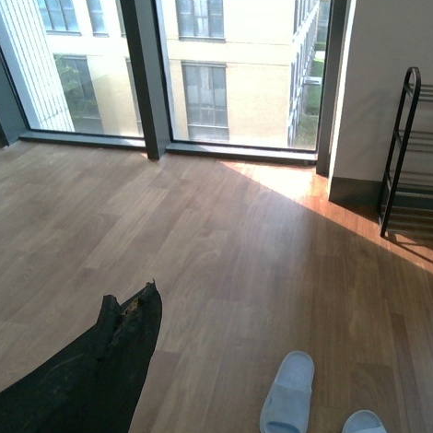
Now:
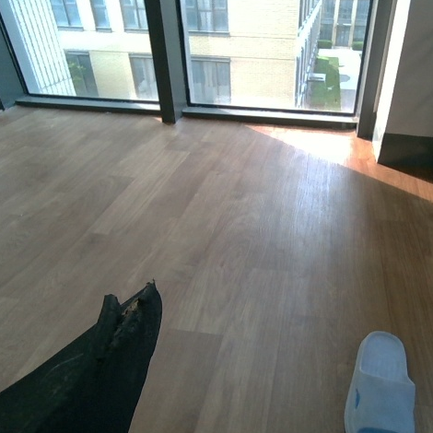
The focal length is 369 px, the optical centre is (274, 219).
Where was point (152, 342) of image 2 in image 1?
on the gripper
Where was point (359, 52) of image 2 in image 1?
hidden
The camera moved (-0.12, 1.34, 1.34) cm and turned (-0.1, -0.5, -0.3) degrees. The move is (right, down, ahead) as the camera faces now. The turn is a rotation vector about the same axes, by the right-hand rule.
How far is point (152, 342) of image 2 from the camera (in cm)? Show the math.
Same point in image 1: it moves with the camera, so can't triangulate
Estimated depth ≈ 9.4 cm
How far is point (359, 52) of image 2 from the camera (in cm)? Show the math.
Same point in image 1: hidden, so can't triangulate
Estimated depth ≈ 152.6 cm
